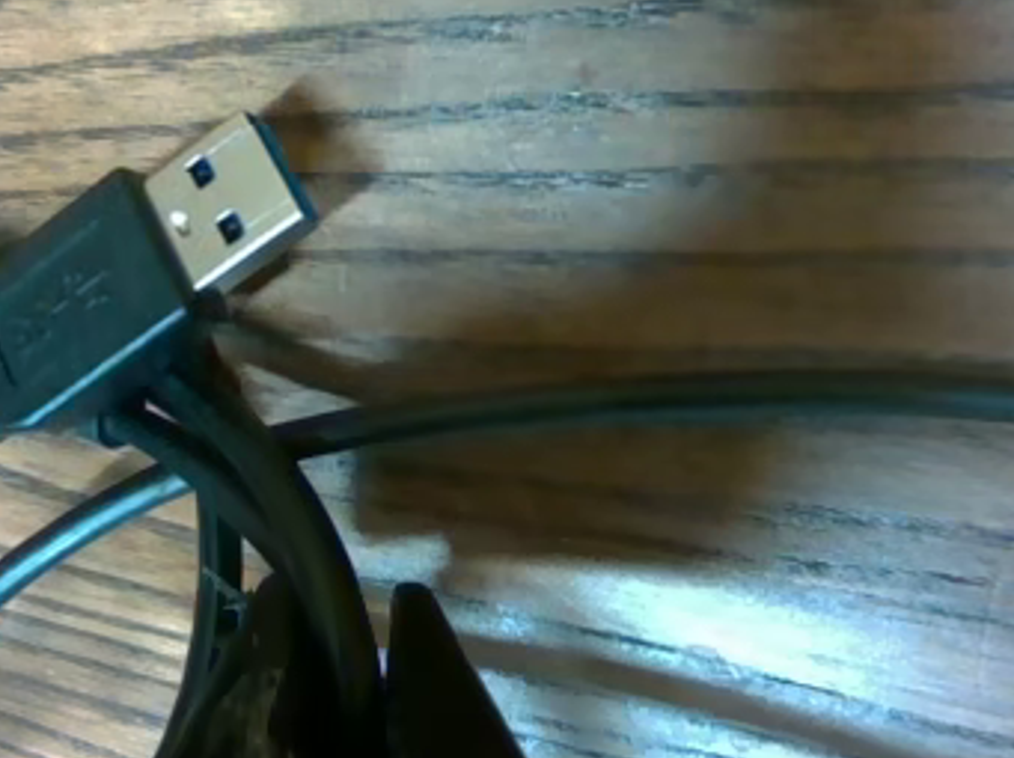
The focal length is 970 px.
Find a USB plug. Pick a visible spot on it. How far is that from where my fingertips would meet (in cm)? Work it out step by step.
Where the fingertips would meet: pixel (373, 628), depth ≈ 9.5 cm
USB plug: pixel (212, 206), depth ≈ 8.4 cm
Ahead = object depth − fingertip depth = 8.4 − 9.5 = -1.1 cm
Right of the fingertips ≈ -1.4 cm
Down from the fingertips ≈ -4.1 cm
Total distance = √(ahead² + right² + down²) = √((-1.1)² + (-1.4)² + (-4.1)²) = 4.5 cm
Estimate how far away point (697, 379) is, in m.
0.089
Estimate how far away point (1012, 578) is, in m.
0.085
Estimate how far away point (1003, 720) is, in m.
0.089
